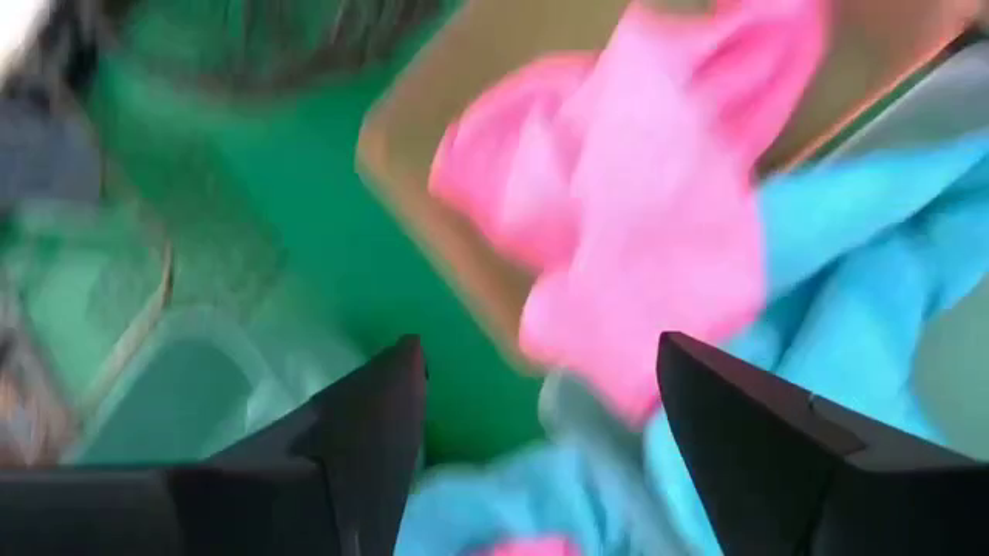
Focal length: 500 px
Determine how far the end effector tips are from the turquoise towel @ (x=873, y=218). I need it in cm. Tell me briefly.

Measured at the fingertips, my distance to the turquoise towel @ (x=873, y=218) is 17.6 centimetres.

